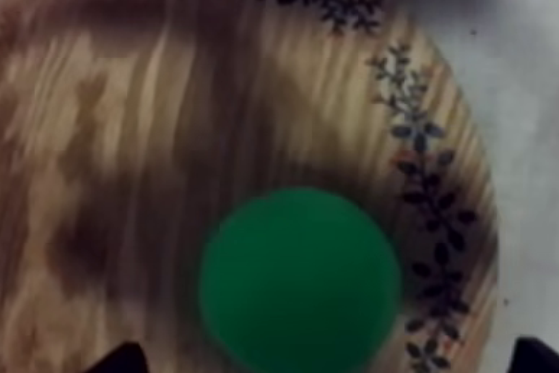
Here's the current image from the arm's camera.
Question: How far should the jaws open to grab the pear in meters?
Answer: 0.061 m

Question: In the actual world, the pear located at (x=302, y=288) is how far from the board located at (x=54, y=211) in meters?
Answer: 0.117 m

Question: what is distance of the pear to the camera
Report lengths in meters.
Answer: 0.161 m

